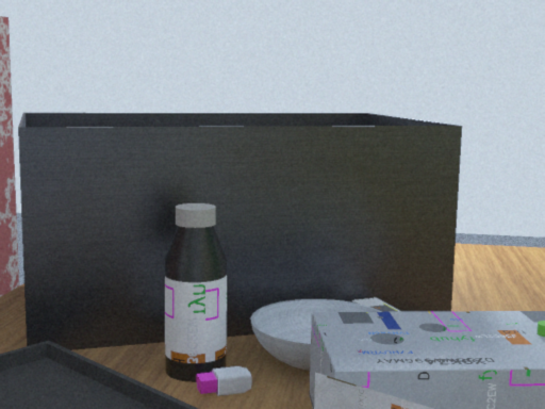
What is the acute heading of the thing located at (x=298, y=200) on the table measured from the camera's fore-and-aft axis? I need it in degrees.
73

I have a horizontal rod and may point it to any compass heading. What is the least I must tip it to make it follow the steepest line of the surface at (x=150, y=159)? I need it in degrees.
90

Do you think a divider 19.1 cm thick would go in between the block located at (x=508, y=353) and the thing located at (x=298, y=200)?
Nope

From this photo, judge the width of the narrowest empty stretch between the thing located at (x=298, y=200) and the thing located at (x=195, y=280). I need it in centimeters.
4.4

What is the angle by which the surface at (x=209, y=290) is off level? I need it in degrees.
90

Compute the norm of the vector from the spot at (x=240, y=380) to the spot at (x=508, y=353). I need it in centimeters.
19.0

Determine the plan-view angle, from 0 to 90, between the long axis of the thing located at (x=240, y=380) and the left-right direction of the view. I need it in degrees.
19

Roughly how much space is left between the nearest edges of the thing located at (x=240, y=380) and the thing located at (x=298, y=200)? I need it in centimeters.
10.3

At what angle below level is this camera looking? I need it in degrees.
10

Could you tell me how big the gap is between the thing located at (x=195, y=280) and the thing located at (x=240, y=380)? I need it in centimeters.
1.3

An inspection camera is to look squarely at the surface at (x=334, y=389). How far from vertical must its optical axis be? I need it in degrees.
90

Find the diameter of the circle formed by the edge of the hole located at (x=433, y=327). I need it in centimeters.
1.9

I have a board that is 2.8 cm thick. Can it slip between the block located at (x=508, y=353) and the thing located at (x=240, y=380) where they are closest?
Yep

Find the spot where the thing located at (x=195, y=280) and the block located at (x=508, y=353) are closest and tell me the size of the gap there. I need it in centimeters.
7.4

